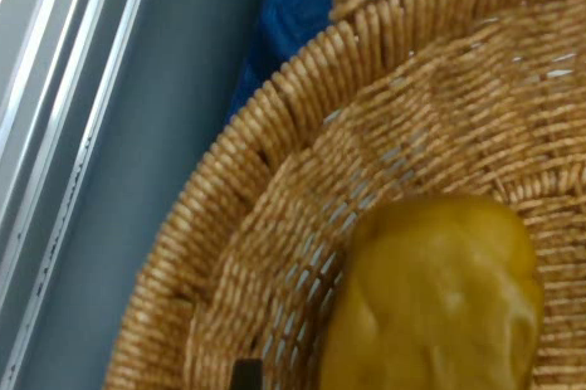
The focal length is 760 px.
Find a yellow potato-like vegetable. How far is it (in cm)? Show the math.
Position in the image: (435, 346)
Opposite edges: (321, 339), (533, 359)
Span in pixels = √((533 − 321)² + (359 − 339)²) = 213 px
Real span ≈ 5.1 cm
Distance = focal length × real span ÷ span in pixels = 760 × 5.1 ÷ 213 = 18.2 cm
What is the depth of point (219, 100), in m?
0.463
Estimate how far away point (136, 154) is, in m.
0.423
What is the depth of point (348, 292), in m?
0.191
